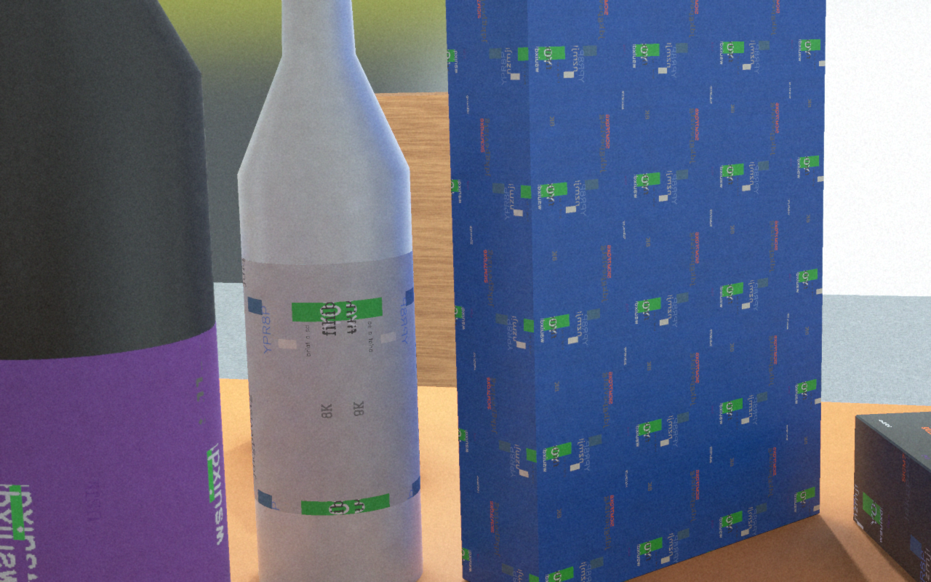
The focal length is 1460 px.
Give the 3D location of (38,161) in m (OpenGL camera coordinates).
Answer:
(-0.117, 0.036, -0.401)

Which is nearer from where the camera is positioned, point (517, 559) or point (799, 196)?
point (517, 559)

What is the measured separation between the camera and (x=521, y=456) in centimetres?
61.8

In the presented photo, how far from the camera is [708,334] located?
67.0 centimetres

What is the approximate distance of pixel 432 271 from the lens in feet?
7.98

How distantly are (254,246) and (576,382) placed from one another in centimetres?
15.0

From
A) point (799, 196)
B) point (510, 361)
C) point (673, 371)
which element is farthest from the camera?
point (799, 196)

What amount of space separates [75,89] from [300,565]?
0.30 metres

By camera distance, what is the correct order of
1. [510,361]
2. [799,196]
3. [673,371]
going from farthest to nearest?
[799,196]
[673,371]
[510,361]

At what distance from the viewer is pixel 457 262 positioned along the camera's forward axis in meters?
0.64

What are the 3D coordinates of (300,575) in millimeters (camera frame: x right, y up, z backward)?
(-73, -125, -640)

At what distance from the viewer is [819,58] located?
0.70 m

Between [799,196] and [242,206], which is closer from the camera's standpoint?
[242,206]

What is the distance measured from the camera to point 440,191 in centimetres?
240.7

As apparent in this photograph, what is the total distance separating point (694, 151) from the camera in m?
0.65

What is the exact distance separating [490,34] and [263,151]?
0.357 ft

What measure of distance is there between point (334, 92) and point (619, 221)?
0.439ft

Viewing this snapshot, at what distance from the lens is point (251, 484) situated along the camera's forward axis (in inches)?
32.26

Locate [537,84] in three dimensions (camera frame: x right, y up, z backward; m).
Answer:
(0.029, 0.084, -0.588)

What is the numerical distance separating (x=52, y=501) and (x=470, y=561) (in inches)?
10.83

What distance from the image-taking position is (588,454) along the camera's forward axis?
0.63m

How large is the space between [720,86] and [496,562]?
235 millimetres
